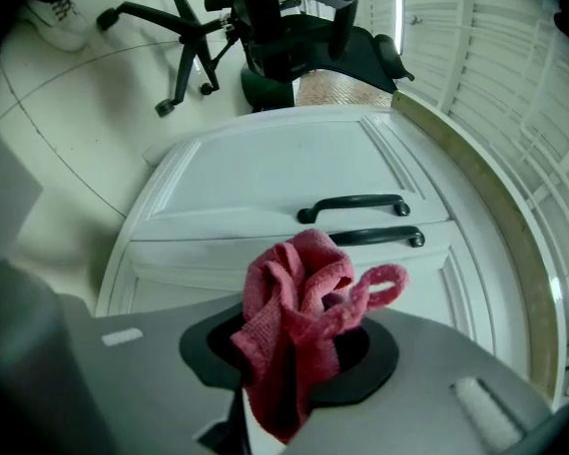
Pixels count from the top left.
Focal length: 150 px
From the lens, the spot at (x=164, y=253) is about 15.5 cm away.
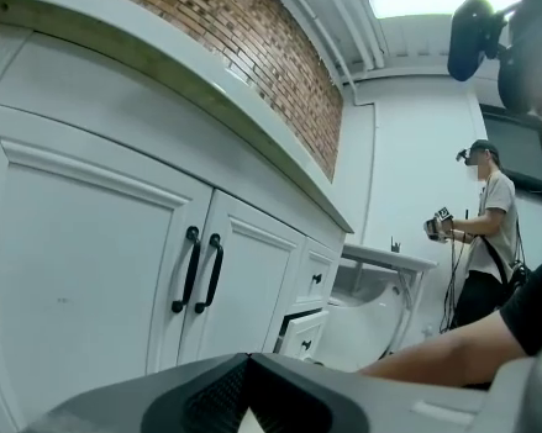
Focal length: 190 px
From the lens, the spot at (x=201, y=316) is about 24.7 cm away.
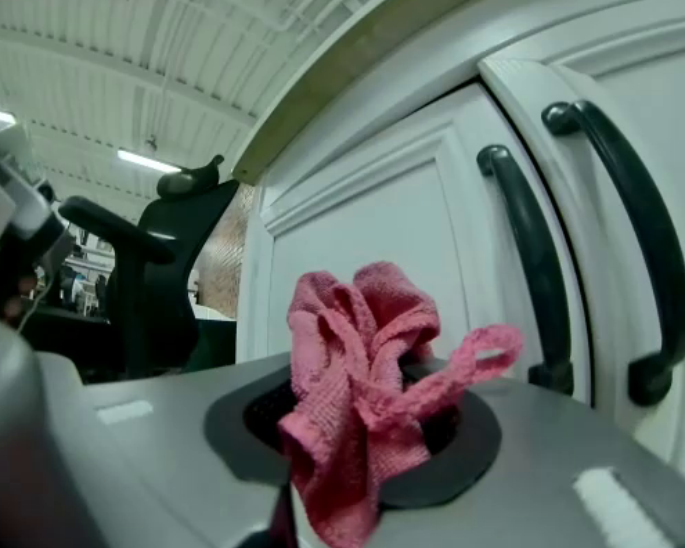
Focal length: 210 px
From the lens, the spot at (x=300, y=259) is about 18.7 cm away.
